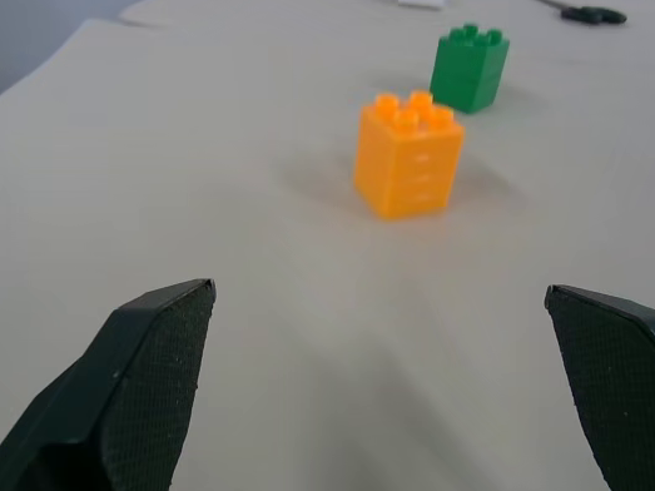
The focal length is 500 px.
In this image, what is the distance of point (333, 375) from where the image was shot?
139 mm

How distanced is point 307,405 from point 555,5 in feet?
1.944

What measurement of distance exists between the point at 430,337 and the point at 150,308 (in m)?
0.098

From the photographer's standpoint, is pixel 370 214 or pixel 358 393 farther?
pixel 370 214

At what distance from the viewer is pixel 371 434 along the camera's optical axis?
0.125 m

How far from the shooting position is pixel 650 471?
65 mm

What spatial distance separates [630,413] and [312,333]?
0.095m

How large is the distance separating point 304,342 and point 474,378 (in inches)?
2.00

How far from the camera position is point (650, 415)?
0.218 feet

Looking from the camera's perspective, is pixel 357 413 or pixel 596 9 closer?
pixel 357 413

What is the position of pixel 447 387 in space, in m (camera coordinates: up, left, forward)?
(-0.041, -0.034, 0.138)

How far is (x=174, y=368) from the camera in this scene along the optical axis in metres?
0.080

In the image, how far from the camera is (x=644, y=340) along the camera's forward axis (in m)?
0.070

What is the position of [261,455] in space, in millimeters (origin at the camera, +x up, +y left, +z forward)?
(-51, 16, 117)

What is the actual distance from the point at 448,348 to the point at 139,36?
0.355m

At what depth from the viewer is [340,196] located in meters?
0.216

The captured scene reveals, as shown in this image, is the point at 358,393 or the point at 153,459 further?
the point at 358,393

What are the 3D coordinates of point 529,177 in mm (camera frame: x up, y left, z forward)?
(33, -98, 238)

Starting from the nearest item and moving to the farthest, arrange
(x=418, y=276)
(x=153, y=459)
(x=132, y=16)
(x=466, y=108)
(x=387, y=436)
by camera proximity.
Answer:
1. (x=153, y=459)
2. (x=387, y=436)
3. (x=418, y=276)
4. (x=466, y=108)
5. (x=132, y=16)

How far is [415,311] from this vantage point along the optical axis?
6.36 inches

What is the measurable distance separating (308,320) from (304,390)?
2.6 centimetres

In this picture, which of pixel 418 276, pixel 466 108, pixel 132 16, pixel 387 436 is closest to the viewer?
pixel 387 436

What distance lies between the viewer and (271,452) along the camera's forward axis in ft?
0.388
